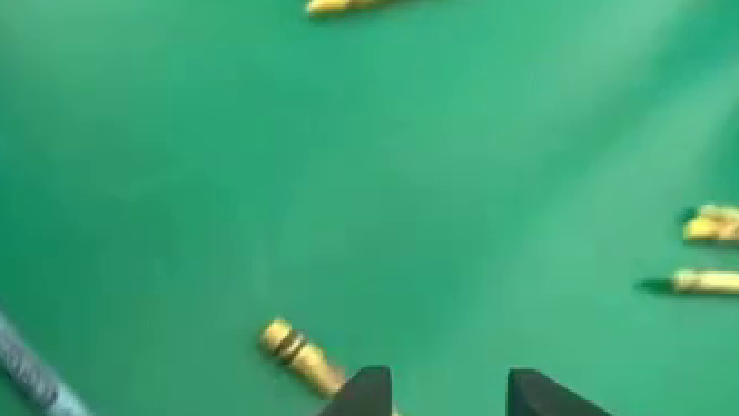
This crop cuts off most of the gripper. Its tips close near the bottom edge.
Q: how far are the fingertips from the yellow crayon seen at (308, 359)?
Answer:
Around 4.9 in, I'd say.
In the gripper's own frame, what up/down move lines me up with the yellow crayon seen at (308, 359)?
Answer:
You'd move 1.9 in down.
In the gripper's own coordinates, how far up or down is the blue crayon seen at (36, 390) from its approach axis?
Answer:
It's 1.7 in down in the gripper's frame.
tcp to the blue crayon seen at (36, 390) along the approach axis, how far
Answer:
3.1 in in the pointing direction.
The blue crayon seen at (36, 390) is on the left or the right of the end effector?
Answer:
The blue crayon seen at (36, 390)? left.
